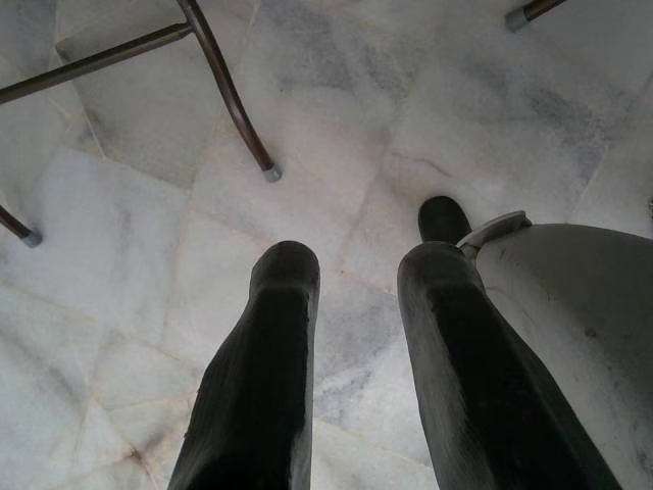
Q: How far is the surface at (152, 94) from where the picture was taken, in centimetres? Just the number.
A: 63.7
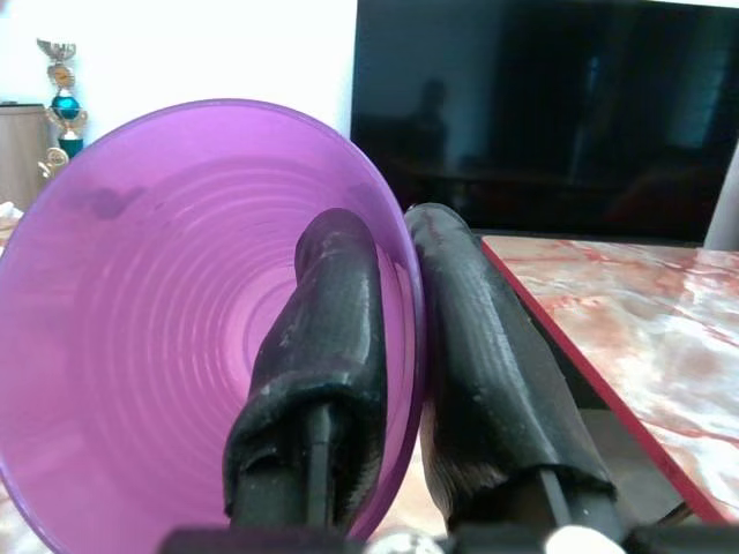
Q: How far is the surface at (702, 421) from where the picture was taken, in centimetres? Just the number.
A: 37.3
